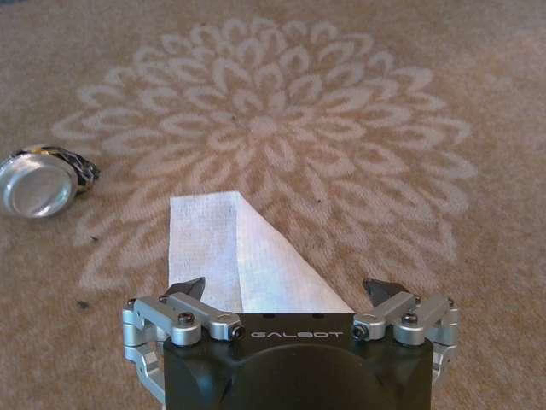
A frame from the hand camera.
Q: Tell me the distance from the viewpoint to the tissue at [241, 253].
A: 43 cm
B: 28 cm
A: B: 28 cm
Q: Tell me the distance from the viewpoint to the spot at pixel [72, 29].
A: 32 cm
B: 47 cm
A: B: 47 cm
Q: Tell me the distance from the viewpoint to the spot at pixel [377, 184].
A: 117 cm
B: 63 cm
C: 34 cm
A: C: 34 cm
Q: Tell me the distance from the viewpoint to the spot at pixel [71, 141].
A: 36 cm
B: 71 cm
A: A: 36 cm
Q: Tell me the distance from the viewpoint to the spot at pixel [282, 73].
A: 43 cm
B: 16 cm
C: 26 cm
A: A: 43 cm
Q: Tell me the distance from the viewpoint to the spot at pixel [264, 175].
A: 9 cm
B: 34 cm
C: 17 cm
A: B: 34 cm
